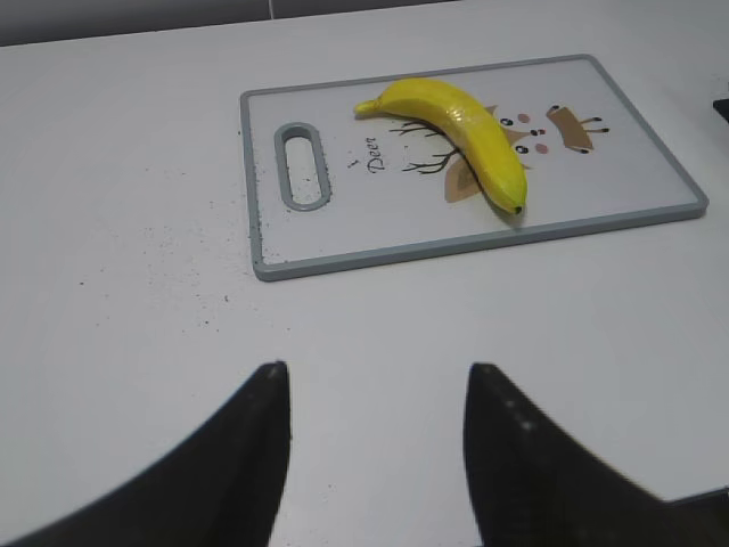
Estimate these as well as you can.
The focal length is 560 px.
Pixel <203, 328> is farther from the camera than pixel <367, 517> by 7.8 centimetres.
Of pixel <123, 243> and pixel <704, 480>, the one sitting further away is pixel <123, 243>.
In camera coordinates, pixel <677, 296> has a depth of 39.3 centimetres.
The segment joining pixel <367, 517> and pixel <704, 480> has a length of 19.0 centimetres.
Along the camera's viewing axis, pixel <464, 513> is 30.9 centimetres out.
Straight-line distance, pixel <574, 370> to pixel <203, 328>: 24.9 centimetres.
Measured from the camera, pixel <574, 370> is 36.0 centimetres away.
